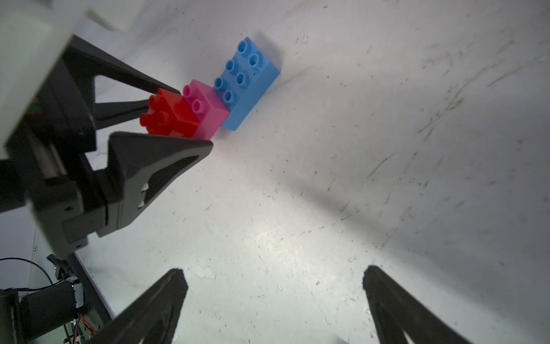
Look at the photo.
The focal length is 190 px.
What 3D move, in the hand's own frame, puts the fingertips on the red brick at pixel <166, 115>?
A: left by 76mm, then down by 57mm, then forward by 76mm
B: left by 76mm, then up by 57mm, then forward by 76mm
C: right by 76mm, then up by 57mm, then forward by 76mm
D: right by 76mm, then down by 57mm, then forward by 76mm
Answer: B
